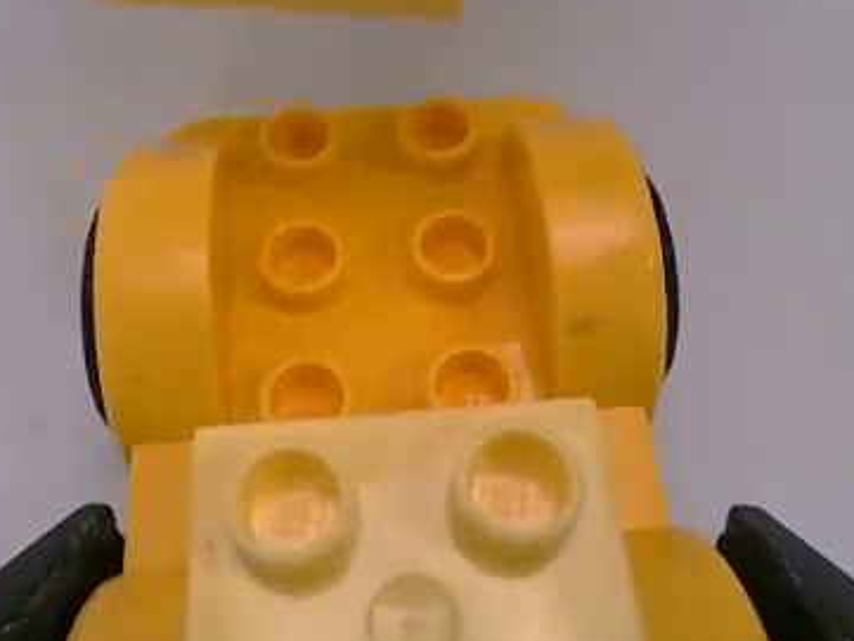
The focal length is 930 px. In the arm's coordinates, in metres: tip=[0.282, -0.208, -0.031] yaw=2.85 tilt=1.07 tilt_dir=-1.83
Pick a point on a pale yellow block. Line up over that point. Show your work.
Pale yellow block: pixel (415, 620)
Going straight down, the gripper lands at: (413, 561)
Offset right in the picture ≈ 0.002 m
Offset up in the picture ≈ -0.012 m
Picture right, in the arm's axes = (cos(yaw), sin(yaw)) = (cos(2.85), sin(2.85)) = (-0.958, 0.287)
Picture up, in the arm's axes = (-sin(yaw), cos(yaw)) = (-0.287, -0.958)
Move = offset right × picture right + offset up × picture up = 0.002 × (-0.958, 0.287) + (-0.012) × (-0.287, -0.958) = (0.002, 0.012) m
Goal = tip + move = (0.282, -0.208) + (0.002, 0.012) = (0.284, -0.196) m
Length of the move = √(0.002² + 0.012²) = 0.012 m
Lined up to begin with (within 0.02 m)? 0.012 < 0.02, so yes
